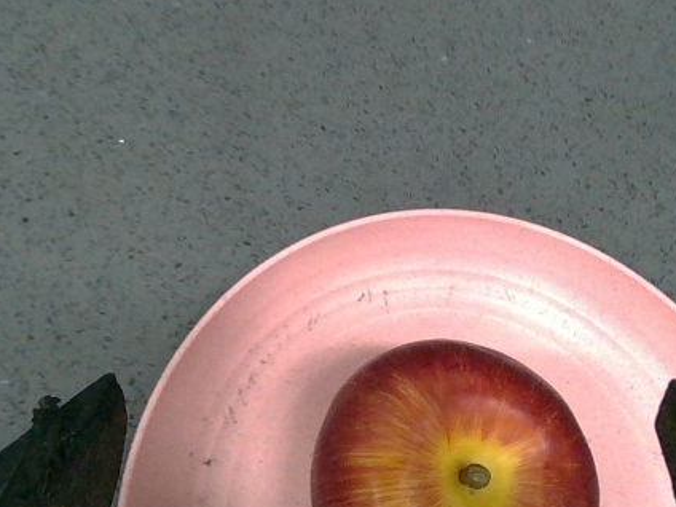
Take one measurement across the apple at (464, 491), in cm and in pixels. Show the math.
Actual size ≈ 7.3 cm
Opposite edges: (311, 491), (597, 491)
Size in pixels = 597 − 311 = 286 px
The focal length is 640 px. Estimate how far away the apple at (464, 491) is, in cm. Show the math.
Distance from the camera = focal length × actual size ÷ size in pixels = 640 × 7.3 ÷ 286 = 16.3 cm
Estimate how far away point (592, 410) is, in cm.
23.9
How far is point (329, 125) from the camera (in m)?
0.297
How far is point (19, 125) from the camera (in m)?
0.279
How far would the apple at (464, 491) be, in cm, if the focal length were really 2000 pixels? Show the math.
Distance from the camera = focal length × actual size ÷ size in pixels = 2000 × 7.3 ÷ 286 = 51.0 cm
